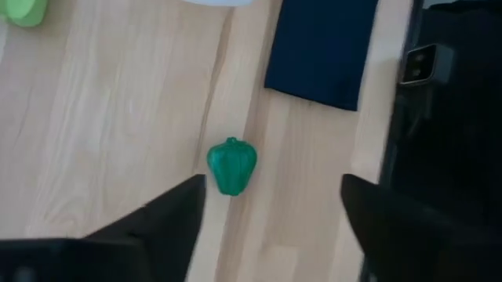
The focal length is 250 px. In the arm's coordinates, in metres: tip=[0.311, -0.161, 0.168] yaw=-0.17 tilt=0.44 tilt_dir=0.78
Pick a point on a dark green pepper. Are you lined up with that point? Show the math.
Dark green pepper: pixel (232, 156)
Going straight down, the gripper lands at: (222, 162)
Offset right in the image ≈ 0.010 m
Offset up in the image ≈ 0.007 m
Image right, in the arm's axes = (cos(yaw), sin(yaw)) = (cos(-0.17), sin(-0.17)) = (0.986, -0.169)
Image up, in the arm's axes = (-sin(yaw), cos(yaw)) = (0.169, 0.986)
Move = offset right × image right + offset up × image up = 0.010 × (0.986, -0.169) + 0.007 × (0.169, 0.986) = (0.011, 0.005) m
Goal = tip + move = (0.311, -0.161) + (0.011, 0.005) = (0.322, -0.156) m
Length of the move = √(0.011² + 0.005²) = 0.012 m
Lined up (within 0.02 m)? 0.012 < 0.02, so yes
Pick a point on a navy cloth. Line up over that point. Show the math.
Navy cloth: pixel (323, 32)
Going straight down, the gripper lands at: (222, 162)
Offset right in the image ≈ 0.116 m
Offset up in the image ≈ 0.149 m
Image right, in the arm's axes = (cos(yaw), sin(yaw)) = (cos(-0.17), sin(-0.17)) = (0.986, -0.169)
Image up, in the arm's axes = (-sin(yaw), cos(yaw)) = (0.169, 0.986)
Move = offset right × image right + offset up × image up = 0.116 × (0.986, -0.169) + 0.149 × (0.169, 0.986) = (0.140, 0.127) m
Goal = tip + move = (0.311, -0.161) + (0.140, 0.127) = (0.451, -0.034) m
Length of the move = √(0.140² + 0.127²) = 0.189 m
Already lined up (within 0.02 m)? 0.189 ≥ 0.02, so no
